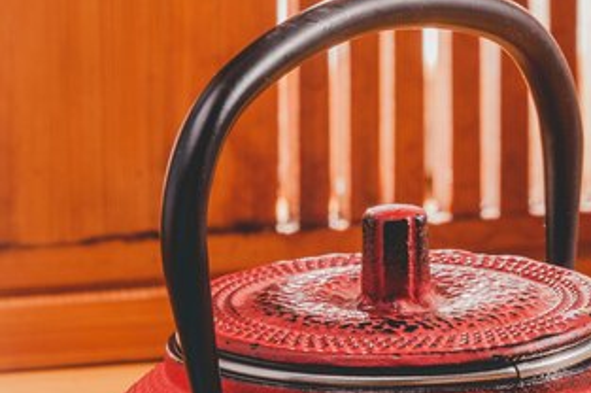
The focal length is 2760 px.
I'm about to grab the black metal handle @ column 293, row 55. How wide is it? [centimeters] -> In reality, the black metal handle @ column 293, row 55 is 8.1 cm wide.
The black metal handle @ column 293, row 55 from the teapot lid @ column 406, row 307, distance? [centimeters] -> distance from the black metal handle @ column 293, row 55 to the teapot lid @ column 406, row 307 is roughly 5.8 cm
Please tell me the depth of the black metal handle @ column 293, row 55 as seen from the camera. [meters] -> Relative to the camera, the black metal handle @ column 293, row 55 sits at a depth of 0.507 m.
